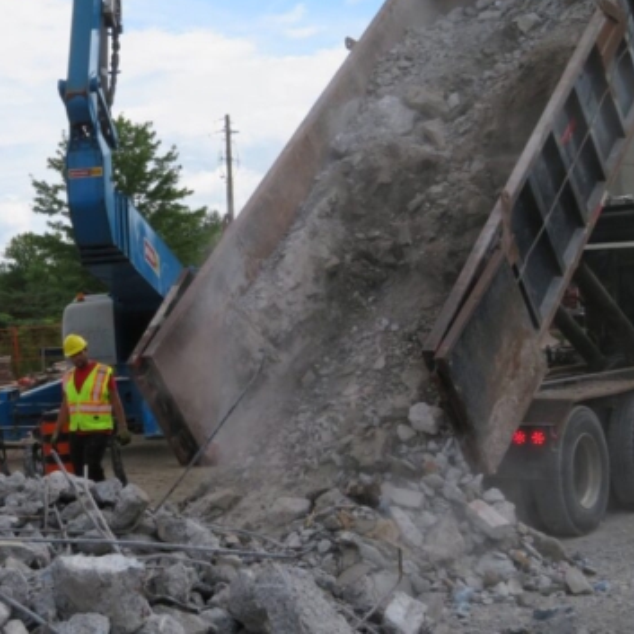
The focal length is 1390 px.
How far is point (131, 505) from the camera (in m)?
6.88
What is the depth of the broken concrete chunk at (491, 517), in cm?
773.4
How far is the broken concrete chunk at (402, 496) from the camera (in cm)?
778.9
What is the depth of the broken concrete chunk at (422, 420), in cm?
809.4
